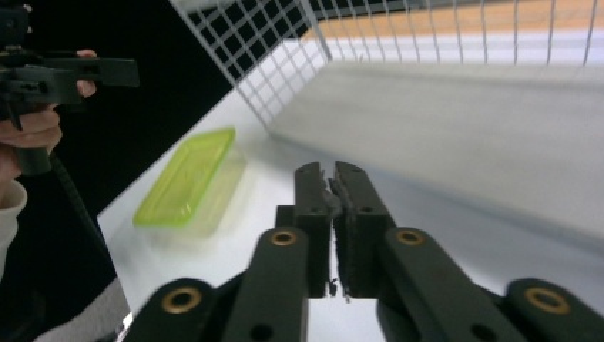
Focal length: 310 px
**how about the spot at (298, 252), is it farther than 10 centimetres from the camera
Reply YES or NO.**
NO.

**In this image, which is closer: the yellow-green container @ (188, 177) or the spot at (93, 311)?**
the yellow-green container @ (188, 177)

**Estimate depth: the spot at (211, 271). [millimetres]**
329 millimetres from the camera.

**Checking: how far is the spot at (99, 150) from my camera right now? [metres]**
About 0.970 metres from the camera.

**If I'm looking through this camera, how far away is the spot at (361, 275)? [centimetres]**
Depth: 7.8 centimetres.

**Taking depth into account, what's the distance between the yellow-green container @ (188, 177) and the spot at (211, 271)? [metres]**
Roughly 0.125 metres.

